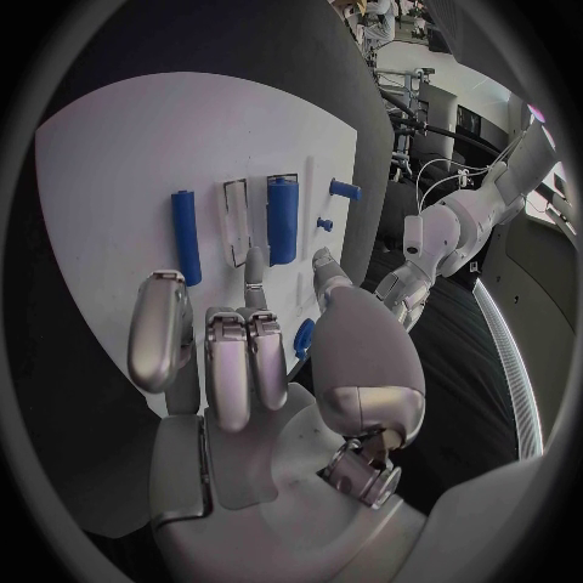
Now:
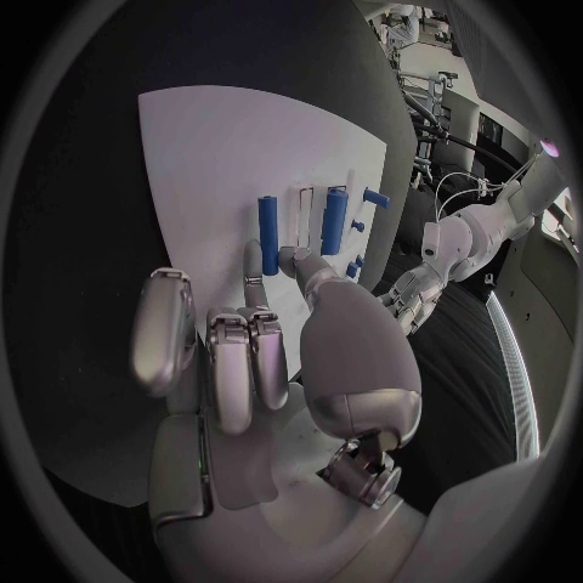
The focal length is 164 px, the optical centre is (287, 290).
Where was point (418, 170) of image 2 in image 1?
[397, 166]
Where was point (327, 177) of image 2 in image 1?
[273, 167]
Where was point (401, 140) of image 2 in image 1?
[375, 128]
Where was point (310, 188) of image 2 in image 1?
[240, 181]
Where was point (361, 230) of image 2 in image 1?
[328, 229]
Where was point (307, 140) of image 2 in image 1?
[238, 121]
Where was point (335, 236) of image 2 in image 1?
[288, 239]
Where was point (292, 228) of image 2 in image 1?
[223, 234]
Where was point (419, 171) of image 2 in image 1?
[398, 167]
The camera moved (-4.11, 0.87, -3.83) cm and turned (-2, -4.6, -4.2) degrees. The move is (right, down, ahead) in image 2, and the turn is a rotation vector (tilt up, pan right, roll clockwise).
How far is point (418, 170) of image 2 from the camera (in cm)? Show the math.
Match in image 1: (397, 166)
Lens distortion: too large to triangulate
Depth by eye ≈ 111.5 cm
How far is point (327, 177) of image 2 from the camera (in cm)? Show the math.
Match in image 1: (273, 167)
Lens distortion: too large to triangulate
Depth by eye ≈ 17.0 cm
